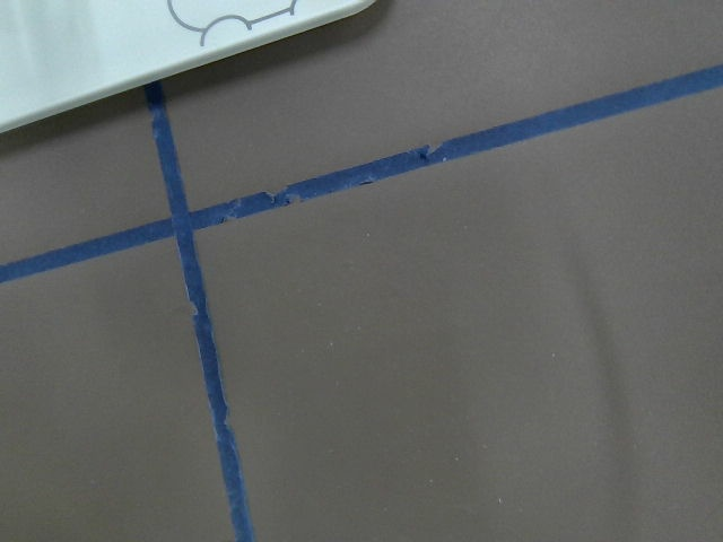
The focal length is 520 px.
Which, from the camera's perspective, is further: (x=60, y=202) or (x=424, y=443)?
(x=60, y=202)

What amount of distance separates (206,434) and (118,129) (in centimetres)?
16.9

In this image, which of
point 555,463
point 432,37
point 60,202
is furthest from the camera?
point 60,202

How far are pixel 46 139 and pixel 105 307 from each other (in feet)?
0.331

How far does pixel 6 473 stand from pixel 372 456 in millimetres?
201

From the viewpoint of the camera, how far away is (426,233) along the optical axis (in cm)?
25.4

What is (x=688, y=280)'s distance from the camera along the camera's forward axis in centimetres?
23.5

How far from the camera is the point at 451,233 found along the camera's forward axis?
252 millimetres

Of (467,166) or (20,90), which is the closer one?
(467,166)

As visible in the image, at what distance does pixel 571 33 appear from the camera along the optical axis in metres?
0.249

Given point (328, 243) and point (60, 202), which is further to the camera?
point (60, 202)

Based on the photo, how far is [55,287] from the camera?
283mm

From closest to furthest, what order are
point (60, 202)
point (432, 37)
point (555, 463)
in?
point (555, 463) → point (432, 37) → point (60, 202)

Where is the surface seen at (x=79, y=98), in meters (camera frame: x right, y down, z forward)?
(-0.150, -0.090, 0.276)

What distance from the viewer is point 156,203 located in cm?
27.6

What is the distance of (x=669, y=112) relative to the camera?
24.0cm

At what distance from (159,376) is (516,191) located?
0.202 m

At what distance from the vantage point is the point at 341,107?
26.4cm

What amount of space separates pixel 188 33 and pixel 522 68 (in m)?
0.173

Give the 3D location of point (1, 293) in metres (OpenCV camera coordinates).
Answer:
(-0.200, 0.013, 0.288)

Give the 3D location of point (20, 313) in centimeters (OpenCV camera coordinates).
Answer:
(-18.7, 2.4, 28.5)

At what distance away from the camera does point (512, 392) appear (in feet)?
0.800

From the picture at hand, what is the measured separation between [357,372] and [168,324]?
102 mm
